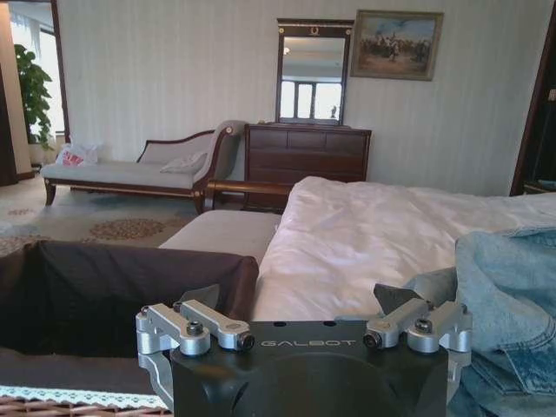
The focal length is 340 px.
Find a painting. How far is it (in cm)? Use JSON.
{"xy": [396, 43], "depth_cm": 330.6}
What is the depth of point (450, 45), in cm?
327.2
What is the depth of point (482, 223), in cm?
111.9
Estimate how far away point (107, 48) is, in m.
3.58
